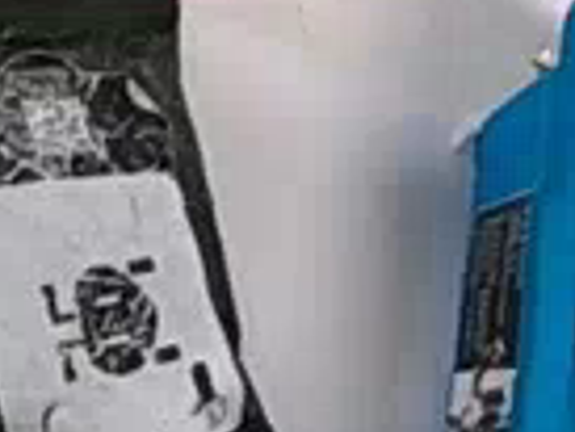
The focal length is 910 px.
Question: If I'm looking through this camera, how far away is the spot at (262, 350)? No need to be exact. Don't use digits.
Answer: two hundred seventy-six millimetres

Question: Please determine whether the spot at (564, 195) is closer to the camera than the spot at (379, 90).
Answer: yes

Question: Based on this photo, what's the distance between the spot at (232, 140) and the spot at (379, 90)? No need to be exact. Don't use digits.
Answer: sixty-one millimetres

Question: Can you tell how far the spot at (413, 304) is from the camera? No need to be exact. Don't use digits.
Answer: three hundred eight millimetres

Question: Tell me the distance from the viewpoint to the spot at (232, 140). No need to be exact. Don't use digits.
Answer: two hundred eighty-one millimetres

